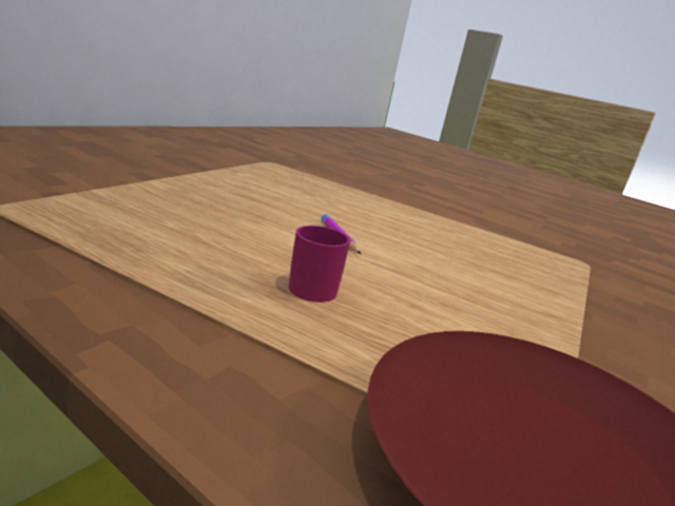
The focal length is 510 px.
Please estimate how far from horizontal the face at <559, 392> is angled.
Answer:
26 degrees.
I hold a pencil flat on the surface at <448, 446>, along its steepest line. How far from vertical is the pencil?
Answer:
90 degrees.
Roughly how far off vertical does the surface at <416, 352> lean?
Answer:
55 degrees.
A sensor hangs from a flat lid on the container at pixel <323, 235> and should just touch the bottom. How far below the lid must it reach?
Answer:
3.9 centimetres.
